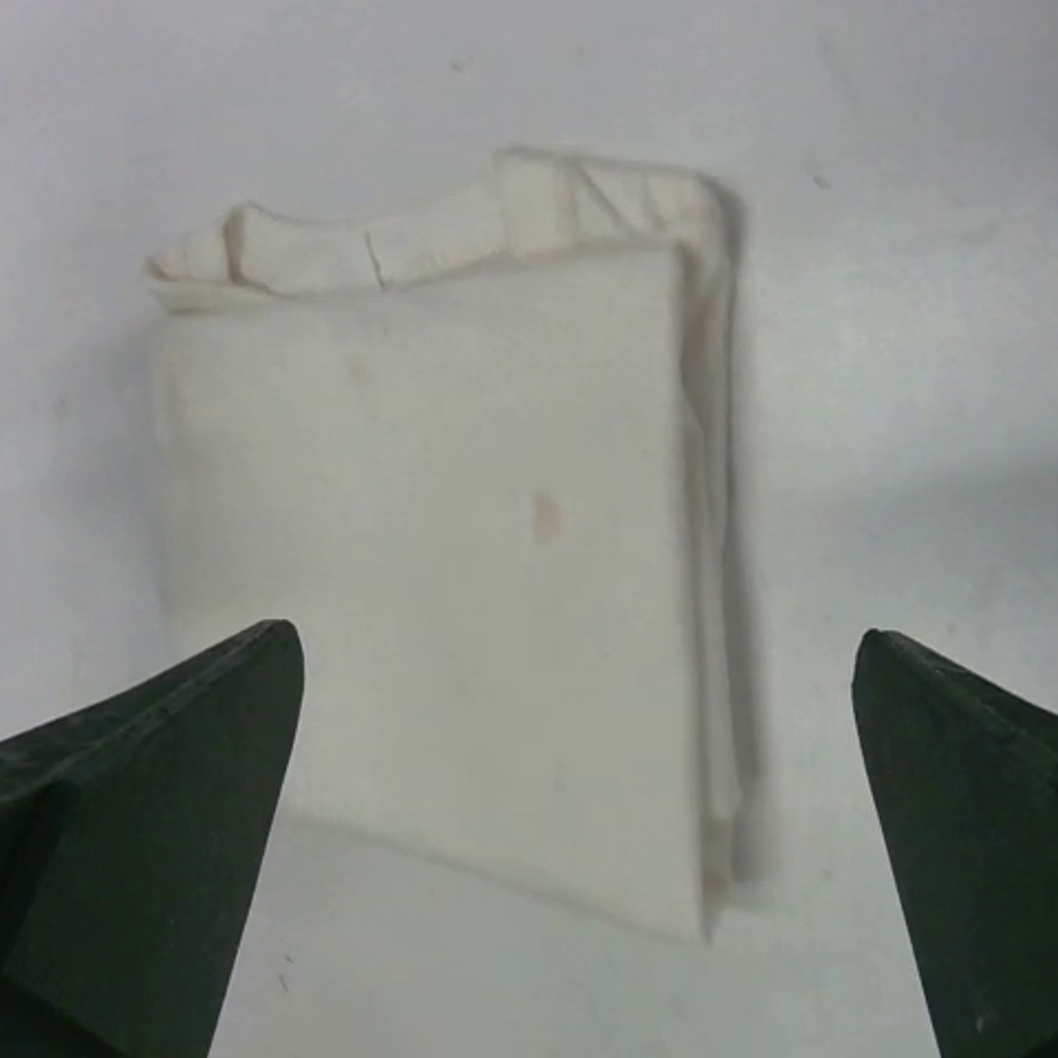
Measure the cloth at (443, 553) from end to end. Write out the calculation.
True size: about 25.4 cm
Endpoints: (439, 200), (448, 861)
Size in pixels = sqrt((448 - 439)^2 + (861 - 200)^2) = 661 px
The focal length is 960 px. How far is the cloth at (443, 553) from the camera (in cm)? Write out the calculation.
Distance from the camera = focal length * true size / size in pixels = 960 * 25.4 / 661 = 36.9 cm
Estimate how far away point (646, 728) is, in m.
0.33
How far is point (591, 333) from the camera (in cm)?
31.4
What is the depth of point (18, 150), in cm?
44.6
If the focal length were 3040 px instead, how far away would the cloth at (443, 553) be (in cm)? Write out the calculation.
Distance from the camera = focal length * true size / size in pixels = 3040 * 25.4 / 661 = 116.8 cm
